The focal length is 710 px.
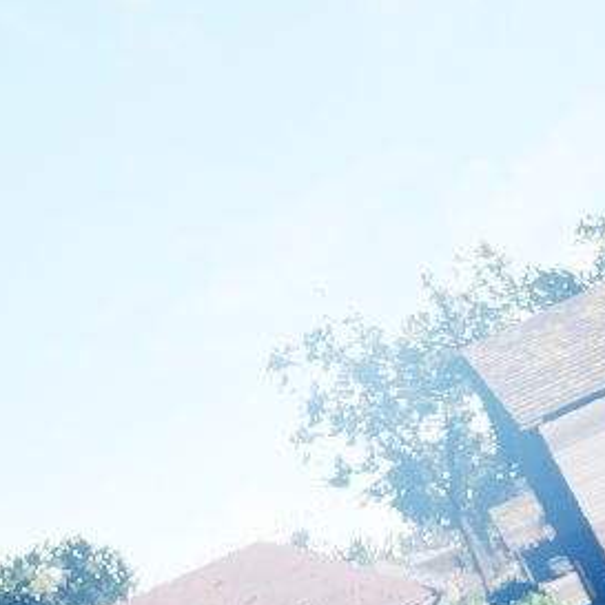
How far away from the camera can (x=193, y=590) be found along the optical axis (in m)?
26.0

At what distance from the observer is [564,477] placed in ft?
68.1

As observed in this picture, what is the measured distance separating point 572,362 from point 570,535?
6.62 meters

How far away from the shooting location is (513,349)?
25.9 metres

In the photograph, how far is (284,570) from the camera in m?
24.5

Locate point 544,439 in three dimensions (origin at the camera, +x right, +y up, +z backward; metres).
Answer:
(7.40, -4.28, -21.20)

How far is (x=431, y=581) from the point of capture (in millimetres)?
60925

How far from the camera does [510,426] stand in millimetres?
27246

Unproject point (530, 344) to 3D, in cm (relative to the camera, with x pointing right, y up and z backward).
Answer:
(835, -165, -2562)

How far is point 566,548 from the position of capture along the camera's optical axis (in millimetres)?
27556

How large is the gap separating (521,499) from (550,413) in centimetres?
5085

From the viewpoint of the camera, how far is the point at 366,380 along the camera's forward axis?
118 ft

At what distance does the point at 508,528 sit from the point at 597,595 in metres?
41.7

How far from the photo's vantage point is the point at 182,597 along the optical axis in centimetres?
2592

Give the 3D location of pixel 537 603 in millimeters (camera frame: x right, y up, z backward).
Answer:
(6624, -8515, -19070)
